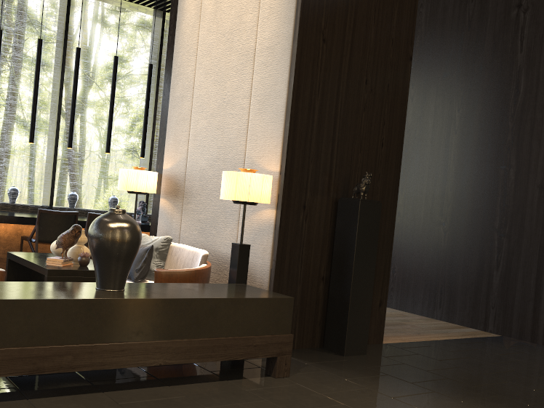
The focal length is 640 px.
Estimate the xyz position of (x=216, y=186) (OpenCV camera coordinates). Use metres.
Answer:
(-0.49, -0.15, 5.62)

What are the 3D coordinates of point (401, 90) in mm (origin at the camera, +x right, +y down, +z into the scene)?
(1092, -960, 5542)

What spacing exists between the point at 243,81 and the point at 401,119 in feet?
4.56

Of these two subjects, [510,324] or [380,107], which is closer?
[380,107]

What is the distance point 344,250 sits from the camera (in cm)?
501

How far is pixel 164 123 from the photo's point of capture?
6.48m

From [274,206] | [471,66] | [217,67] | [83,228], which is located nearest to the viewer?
[274,206]

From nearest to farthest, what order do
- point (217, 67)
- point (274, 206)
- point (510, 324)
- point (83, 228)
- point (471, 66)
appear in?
1. point (274, 206)
2. point (217, 67)
3. point (510, 324)
4. point (471, 66)
5. point (83, 228)

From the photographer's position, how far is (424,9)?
25.8ft

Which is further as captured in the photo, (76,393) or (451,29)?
(451,29)

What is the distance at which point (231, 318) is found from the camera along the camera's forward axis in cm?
386

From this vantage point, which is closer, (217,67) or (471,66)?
(217,67)

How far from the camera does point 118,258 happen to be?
11.8 feet

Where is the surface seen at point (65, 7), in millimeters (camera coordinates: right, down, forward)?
(-2946, -2793, 9130)

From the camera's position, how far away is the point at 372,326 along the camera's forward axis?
5.49 metres

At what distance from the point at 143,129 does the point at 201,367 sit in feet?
16.7

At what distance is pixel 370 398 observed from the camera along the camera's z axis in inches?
151

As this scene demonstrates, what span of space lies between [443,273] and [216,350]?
4187 millimetres

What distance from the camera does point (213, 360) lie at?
378cm

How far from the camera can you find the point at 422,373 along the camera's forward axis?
463 cm

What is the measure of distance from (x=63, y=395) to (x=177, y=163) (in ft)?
10.6

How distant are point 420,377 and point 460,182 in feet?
10.8

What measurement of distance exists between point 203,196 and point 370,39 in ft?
6.42
